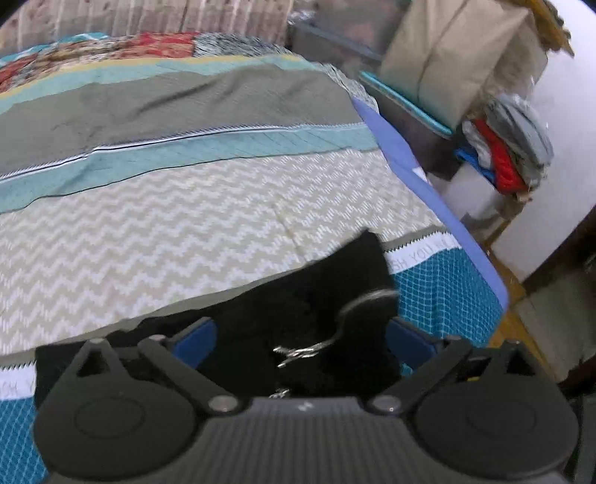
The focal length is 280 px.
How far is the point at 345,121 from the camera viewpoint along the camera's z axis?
0.667 metres

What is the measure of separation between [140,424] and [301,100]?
0.739m

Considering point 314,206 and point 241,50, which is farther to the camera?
point 241,50

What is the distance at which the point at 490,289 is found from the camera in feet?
1.615

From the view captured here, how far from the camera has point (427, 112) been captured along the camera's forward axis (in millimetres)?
664

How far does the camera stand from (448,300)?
1.348ft

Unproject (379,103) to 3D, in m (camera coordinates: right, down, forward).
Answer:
(0.230, -0.476, 0.750)

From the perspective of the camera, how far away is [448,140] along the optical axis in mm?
639

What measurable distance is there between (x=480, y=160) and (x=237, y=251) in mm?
618

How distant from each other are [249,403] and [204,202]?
0.405m

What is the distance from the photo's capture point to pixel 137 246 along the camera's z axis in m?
0.332

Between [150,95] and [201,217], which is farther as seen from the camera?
[150,95]

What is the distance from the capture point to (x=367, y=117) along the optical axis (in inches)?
27.55

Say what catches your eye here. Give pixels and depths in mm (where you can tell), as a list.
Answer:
- teal lid (407,104): 667 mm
- black pants (298,298)
- striped bedspread (149,231): 352 mm

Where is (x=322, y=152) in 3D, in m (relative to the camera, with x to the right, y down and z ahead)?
(0.039, -0.239, 0.613)

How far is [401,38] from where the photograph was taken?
0.612 m

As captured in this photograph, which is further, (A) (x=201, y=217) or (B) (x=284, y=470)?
(A) (x=201, y=217)

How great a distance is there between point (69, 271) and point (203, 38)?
2.837 ft
